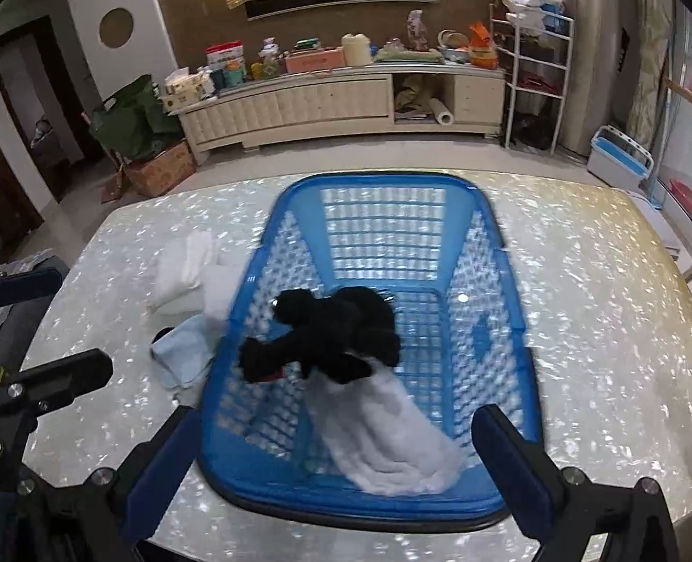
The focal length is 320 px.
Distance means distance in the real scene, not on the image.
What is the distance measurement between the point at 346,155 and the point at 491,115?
810mm

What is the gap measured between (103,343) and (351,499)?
0.423 metres

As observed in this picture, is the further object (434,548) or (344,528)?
(434,548)

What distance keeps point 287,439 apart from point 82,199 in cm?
279.4

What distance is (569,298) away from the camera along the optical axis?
0.321m

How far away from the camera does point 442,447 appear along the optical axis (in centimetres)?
20.7

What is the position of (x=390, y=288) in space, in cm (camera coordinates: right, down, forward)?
(4.9, 0.7, 35.1)

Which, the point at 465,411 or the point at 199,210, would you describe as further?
the point at 199,210

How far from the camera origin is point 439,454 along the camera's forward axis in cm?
20.1

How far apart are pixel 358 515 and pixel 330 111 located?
168.0 centimetres

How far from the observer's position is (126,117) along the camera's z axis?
1.148 m

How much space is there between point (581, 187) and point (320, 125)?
135.3 cm

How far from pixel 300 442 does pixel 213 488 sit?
132 mm

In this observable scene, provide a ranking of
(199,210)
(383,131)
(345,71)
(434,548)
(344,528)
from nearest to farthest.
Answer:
(344,528), (434,548), (199,210), (345,71), (383,131)

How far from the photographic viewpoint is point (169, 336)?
32.8cm

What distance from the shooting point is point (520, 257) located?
1.218 ft

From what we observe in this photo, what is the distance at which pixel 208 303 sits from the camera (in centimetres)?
32.2

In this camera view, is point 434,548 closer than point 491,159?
Yes

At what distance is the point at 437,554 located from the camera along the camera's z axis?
0.175 metres

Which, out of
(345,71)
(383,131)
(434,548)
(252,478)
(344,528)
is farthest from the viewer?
(383,131)

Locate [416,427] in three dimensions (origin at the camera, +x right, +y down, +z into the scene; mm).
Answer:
(54, 109, 219)

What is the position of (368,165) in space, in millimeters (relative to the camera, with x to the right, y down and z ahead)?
(104, -527, 1394)

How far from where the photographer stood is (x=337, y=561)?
180 millimetres
